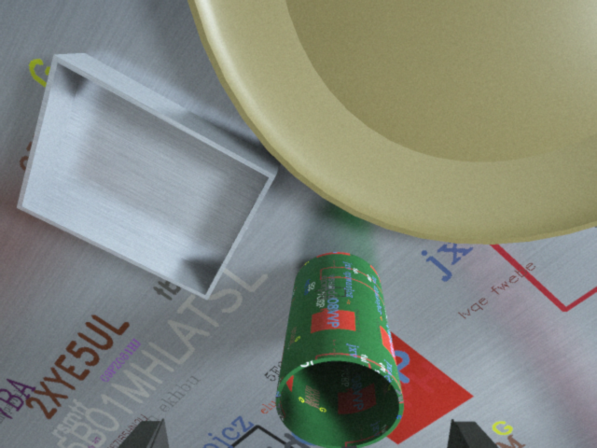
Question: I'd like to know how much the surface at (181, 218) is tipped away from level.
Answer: approx. 0°

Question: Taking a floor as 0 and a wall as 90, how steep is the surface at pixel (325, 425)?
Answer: approx. 90°

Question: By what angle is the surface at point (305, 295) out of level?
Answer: approx. 90°

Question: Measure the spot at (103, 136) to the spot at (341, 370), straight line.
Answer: approx. 15 cm

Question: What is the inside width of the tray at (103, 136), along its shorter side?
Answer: approx. 7 cm

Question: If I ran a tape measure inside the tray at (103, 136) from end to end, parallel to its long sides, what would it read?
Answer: approx. 9 cm

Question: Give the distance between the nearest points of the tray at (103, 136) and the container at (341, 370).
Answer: approx. 3 cm

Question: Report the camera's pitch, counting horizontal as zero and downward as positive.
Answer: approx. 65°

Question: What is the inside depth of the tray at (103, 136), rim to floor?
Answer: approx. 2 cm

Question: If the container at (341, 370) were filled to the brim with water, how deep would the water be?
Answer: approx. 7 cm

